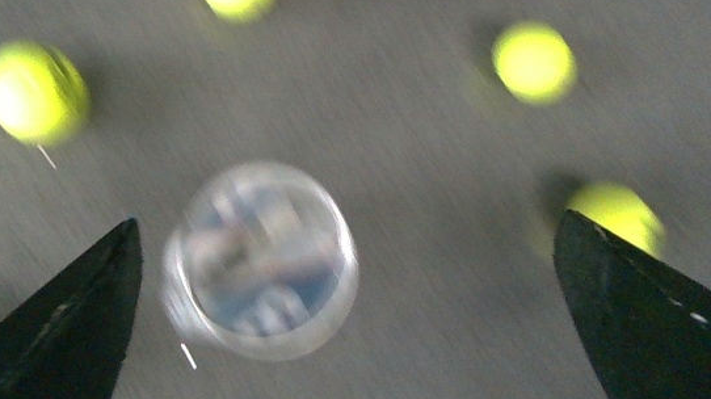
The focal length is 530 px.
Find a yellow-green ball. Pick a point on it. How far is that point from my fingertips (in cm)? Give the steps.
Where the fingertips would meet: at (336, 236), depth ≈ 10.2 cm
Yellow-green ball: at (534, 62), depth ≈ 47.7 cm
Ahead = object depth - fingertip depth = 47.7 - 10.2 = 37.5 cm
Right of the fingertips ≈ 21.4 cm
Down from the fingertips ≈ -7.9 cm
Straight-line distance = √(ahead² + right² + down²) = √(37.5² + 21.4² + (-7.9)²) = 43.9 cm
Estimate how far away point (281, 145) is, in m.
0.47
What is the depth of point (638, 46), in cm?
61.4
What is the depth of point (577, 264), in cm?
9.3
